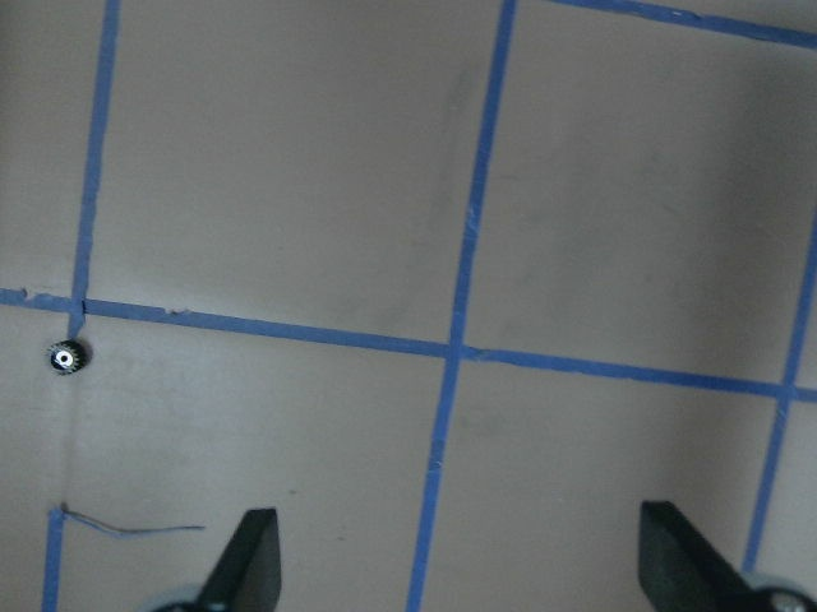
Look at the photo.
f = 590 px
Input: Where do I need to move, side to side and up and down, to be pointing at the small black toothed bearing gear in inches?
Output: left 9.2 inches, then up 0.0 inches
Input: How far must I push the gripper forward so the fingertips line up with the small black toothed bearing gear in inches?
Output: 8.8 inches
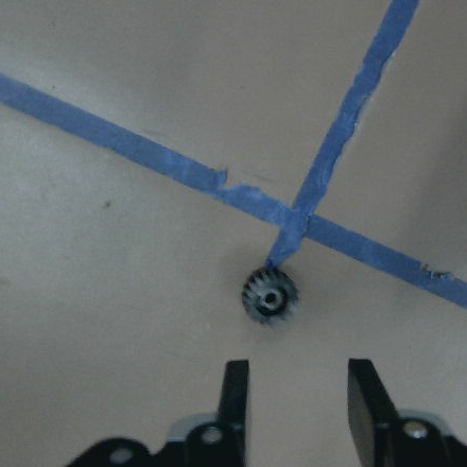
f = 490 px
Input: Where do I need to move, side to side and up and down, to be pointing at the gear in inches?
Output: left 0.3 inches, then up 0.9 inches
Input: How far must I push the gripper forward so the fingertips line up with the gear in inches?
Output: 1.5 inches
